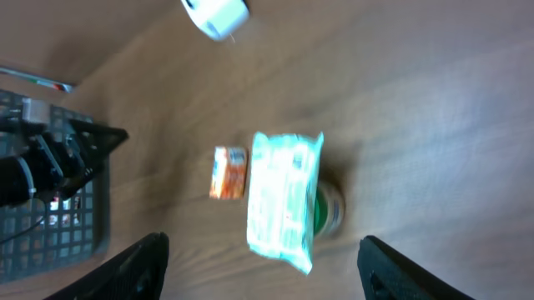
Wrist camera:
what's the forward distance to the orange packet from the fingertips along the approach axis
(A) 59 centimeters
(B) 28 centimeters
(C) 13 centimeters

B

Sideways distance, fingertips to the orange packet?
(A) 5 centimeters to the left
(B) 5 centimeters to the right

A

